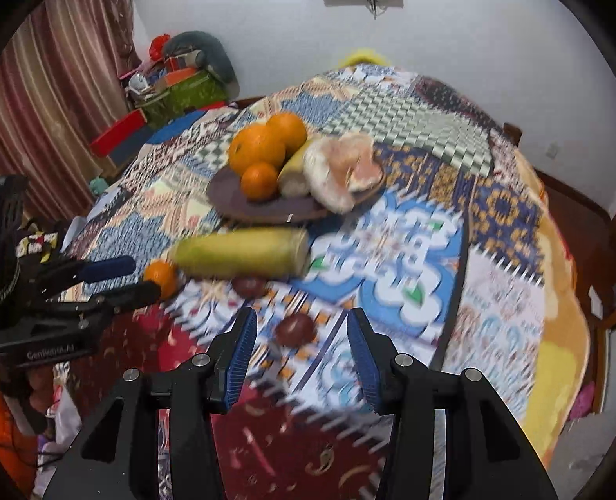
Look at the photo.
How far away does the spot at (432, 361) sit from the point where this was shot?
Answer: 12.5 cm
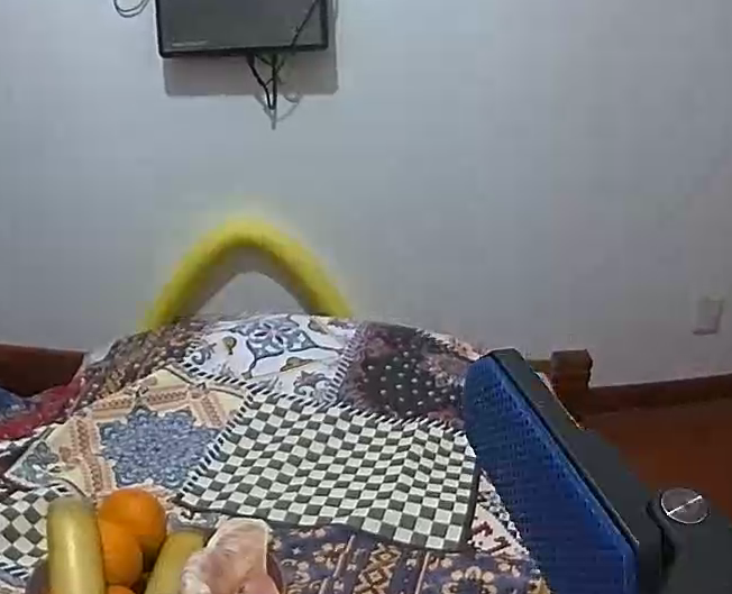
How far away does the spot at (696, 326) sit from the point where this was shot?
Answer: 181.0 cm
